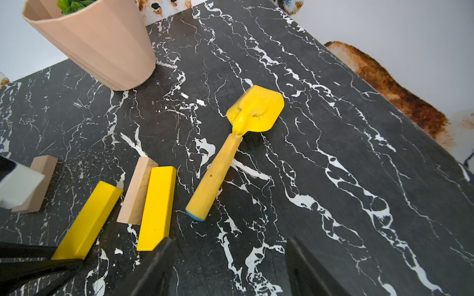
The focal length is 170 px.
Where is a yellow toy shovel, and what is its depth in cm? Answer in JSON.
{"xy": [230, 153], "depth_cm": 20.0}
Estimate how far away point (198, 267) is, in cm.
18.0
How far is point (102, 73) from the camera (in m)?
0.26
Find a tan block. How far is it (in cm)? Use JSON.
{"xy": [137, 191], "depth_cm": 20.0}
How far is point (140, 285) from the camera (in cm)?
6.1
